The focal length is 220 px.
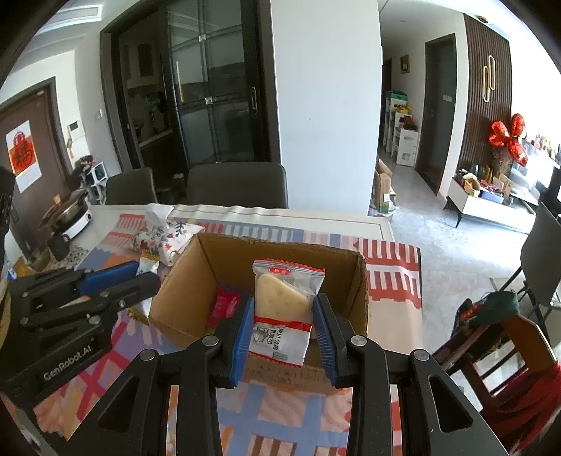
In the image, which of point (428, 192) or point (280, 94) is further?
point (428, 192)

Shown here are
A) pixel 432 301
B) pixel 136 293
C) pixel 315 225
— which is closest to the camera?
pixel 136 293

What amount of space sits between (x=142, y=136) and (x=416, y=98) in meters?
4.004

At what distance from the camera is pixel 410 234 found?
5.422ft

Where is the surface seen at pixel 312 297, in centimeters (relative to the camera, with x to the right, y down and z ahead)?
(1.7, 3.3, 12.3)

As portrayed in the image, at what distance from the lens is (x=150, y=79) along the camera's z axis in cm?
176.3

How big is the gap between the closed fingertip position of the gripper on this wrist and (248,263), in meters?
0.188

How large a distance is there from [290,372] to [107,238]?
2.510 ft

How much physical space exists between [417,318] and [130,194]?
1.158 m

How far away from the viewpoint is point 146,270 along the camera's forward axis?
14.0 cm

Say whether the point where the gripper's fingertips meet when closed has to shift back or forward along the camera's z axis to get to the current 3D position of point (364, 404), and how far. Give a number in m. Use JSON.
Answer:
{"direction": "back", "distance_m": 0.085}

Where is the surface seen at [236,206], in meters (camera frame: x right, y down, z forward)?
(-0.143, -0.106, 0.644)

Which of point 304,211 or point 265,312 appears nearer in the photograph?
point 265,312

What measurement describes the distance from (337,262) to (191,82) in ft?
5.233

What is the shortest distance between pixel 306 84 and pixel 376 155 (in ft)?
1.935

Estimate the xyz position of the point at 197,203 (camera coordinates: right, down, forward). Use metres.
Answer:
(-0.306, -0.134, 0.714)

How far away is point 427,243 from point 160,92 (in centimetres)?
381.5

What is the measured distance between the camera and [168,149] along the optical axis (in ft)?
7.088

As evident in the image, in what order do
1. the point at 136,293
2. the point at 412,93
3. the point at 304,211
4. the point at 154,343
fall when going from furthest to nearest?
1. the point at 412,93
2. the point at 304,211
3. the point at 154,343
4. the point at 136,293

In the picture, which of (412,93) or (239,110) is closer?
(239,110)

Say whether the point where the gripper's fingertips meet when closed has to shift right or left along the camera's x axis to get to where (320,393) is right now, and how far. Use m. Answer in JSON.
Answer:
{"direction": "right", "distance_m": 0.051}

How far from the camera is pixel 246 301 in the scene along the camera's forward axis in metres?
0.109

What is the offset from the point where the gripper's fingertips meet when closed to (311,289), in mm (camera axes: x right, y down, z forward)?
(15, -8, -3)

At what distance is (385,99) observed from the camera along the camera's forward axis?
3.178m

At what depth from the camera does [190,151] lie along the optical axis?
1493 mm

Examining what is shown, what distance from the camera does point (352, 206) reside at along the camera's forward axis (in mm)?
1423

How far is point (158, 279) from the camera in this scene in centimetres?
14.0
